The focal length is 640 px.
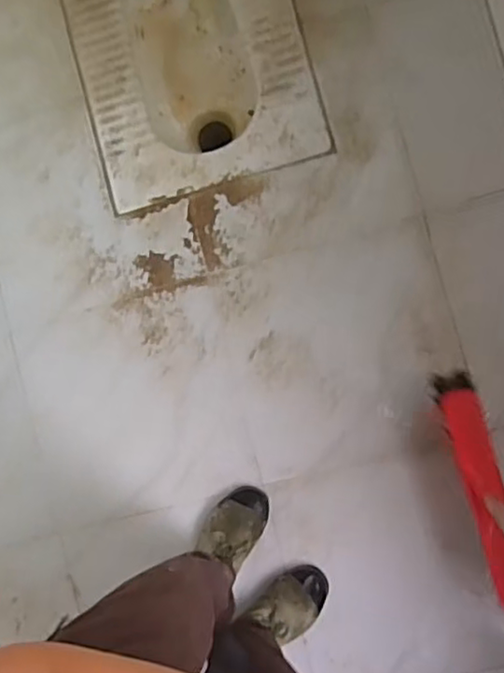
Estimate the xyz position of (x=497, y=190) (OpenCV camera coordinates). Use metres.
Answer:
(0.421, -0.250, 1.147)

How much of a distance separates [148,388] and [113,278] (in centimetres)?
22.0

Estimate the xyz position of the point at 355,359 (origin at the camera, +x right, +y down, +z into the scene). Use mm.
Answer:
(184, 44, 1168)

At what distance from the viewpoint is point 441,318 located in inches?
45.80

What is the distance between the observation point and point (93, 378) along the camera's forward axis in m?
1.203

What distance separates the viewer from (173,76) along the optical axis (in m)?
1.349

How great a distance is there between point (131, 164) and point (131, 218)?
10.6 cm

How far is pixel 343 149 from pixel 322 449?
548 millimetres

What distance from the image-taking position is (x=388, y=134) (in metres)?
1.190

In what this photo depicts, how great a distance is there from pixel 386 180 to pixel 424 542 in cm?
65.2

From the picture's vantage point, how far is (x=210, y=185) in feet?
3.953

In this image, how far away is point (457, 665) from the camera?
3.646 feet

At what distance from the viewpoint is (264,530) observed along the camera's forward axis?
1133mm

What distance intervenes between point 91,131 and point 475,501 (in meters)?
0.943

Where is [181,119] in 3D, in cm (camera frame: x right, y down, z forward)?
(-14.8, -44.4, 132.5)

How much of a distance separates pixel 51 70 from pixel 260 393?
2.443 feet

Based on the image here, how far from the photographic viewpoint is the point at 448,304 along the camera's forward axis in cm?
116.2

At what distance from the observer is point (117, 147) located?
1228 millimetres
